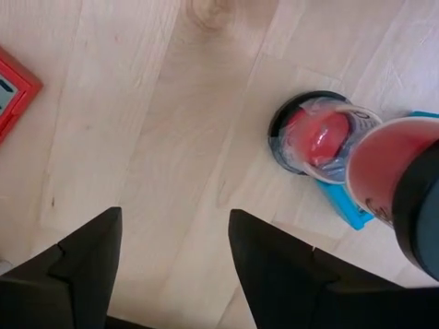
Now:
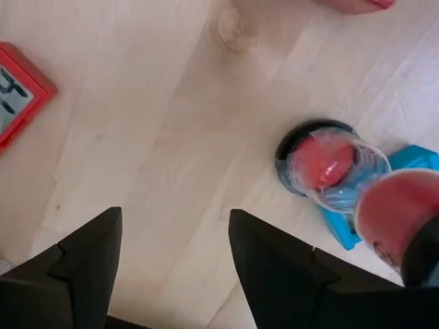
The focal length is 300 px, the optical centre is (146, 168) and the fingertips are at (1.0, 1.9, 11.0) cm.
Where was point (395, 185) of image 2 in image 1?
[384, 138]
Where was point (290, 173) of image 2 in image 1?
[283, 150]
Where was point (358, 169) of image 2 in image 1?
[354, 137]
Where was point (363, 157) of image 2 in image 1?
[359, 123]
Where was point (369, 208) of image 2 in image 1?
[357, 165]
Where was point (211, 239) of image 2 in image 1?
[211, 228]
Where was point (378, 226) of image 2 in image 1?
[367, 180]
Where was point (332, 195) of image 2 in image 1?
[329, 166]
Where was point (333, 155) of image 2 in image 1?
[323, 123]
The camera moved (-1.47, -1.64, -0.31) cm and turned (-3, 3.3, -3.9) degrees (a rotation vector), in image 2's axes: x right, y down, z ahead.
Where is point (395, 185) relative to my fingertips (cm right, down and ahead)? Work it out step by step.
Same point in image 1: (384, 138)
Lens distortion: small
Without the rotation = (384, 138) rotated by (3, -3.3, 3.9) degrees = (360, 139)
Parallax in y = 139 - 185 = -46 px
Pixels from centre = 139 - 168 = -29 px
Depth = (focal length × move down - pixels from centre × move ahead) / parallax = (300 × (-1.64) - (-29) × (-0.31)) / (-46) = (-492 - 8.99) / (-46) = -500.99 / (-46) = 10.9 cm
Right of the camera ≈ 9.2 cm
Down from the camera ≈ 0.6 cm
Offset = (right, down, depth) - fingertips = (9.2, 0.6, 10.9) - (1.0, 1.9, 11.0) = (8.2, -1.3, -0.1) cm
Between the fingers? no
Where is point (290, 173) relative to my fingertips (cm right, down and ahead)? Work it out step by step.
Same point in image 1: (283, 150)
Lens distortion: small
Without the rotation = (283, 150) rotated by (3, -3.3, 3.9) degrees = (265, 143)
Parallax in y = 143 - 173 = -30 px
Pixels from centre = 143 - 168 = -25 px
Depth = (focal length × move down - pixels from centre × move ahead) / parallax = (300 × (-1.64) - (-25) × (-0.31)) / (-30) = (-492 - 7.75) / (-30) = -499.75 / (-30) = 16.7 cm
Right of the camera = (x - centre x) × depth / focal length = (290 - 146) × 16.7 / 300 = 8.0 cm
Down from the camera = (y - centre y) × depth / focal length = (173 - 168) × 16.7 / 300 = 0.3 cm
Offset = (right, down, depth) - fingertips = (8.0, 0.3, 16.7) - (1.0, 1.9, 11.0) = (7.0, -1.6, 5.7) cm
Between the fingers? no
